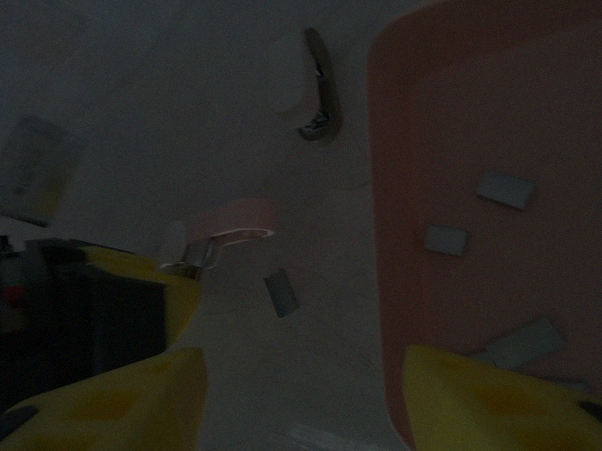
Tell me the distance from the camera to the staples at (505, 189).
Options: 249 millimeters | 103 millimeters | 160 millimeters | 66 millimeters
160 millimeters
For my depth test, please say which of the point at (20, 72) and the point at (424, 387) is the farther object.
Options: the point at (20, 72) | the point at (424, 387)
the point at (20, 72)
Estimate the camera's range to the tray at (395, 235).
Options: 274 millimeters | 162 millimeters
162 millimeters
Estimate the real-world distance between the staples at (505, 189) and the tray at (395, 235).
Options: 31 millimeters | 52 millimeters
52 millimeters
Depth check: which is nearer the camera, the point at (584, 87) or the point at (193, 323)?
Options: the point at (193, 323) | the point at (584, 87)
the point at (584, 87)
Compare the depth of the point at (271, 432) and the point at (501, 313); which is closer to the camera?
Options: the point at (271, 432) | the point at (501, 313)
the point at (501, 313)
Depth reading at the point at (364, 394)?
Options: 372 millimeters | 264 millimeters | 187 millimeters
187 millimeters
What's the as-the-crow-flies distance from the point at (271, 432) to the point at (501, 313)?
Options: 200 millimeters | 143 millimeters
143 millimeters
